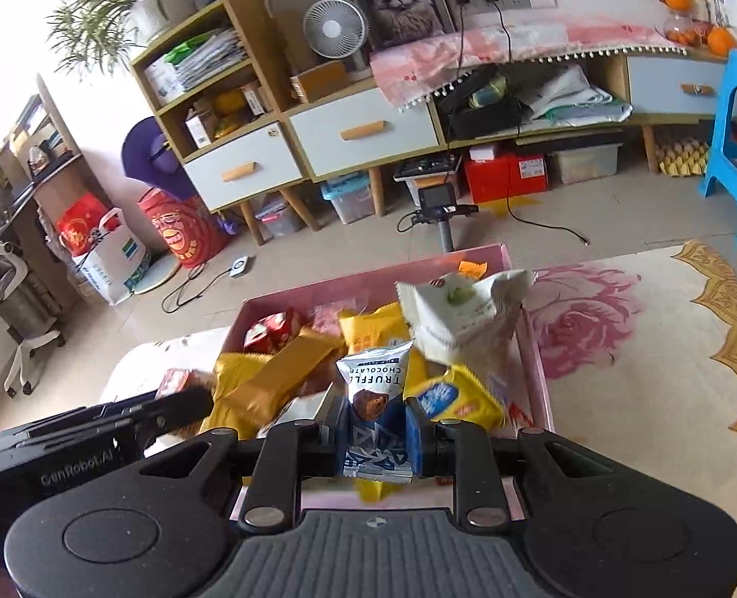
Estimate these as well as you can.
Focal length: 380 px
Measured from the camera, the rose-patterned rug at (632,363) is 22.3 centimetres away.
Measured from the camera, the white crumpled bag at (458,307) is 21.6 centimetres away.
Measured from the camera, the golden bar at (279,373) is 25.9 centimetres away.
Measured from the camera, pixel (539,418) is 19.0 centimetres away.
Measured from the camera, pixel (542,131) is 84.8 centimetres away.
Measured from the camera, pixel (142,53) is 81.8 centimetres away.
The distance from the camera to pixel (686,325) minus the distance to pixel (376,394) comes out to 9.1 centimetres.
